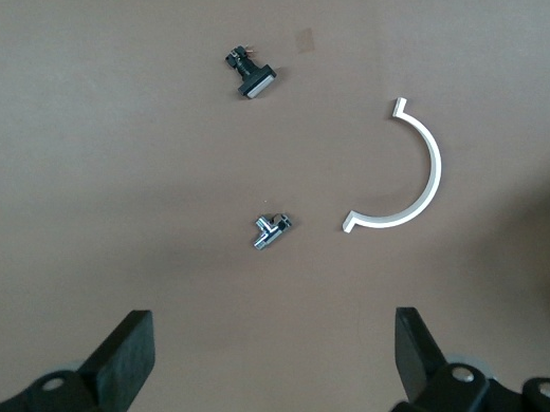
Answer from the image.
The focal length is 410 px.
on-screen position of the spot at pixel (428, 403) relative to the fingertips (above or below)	below
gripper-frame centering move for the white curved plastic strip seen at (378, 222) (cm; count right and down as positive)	[11.2, 5.3]
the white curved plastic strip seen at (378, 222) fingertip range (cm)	41.0
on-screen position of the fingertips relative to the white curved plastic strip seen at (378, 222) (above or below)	below
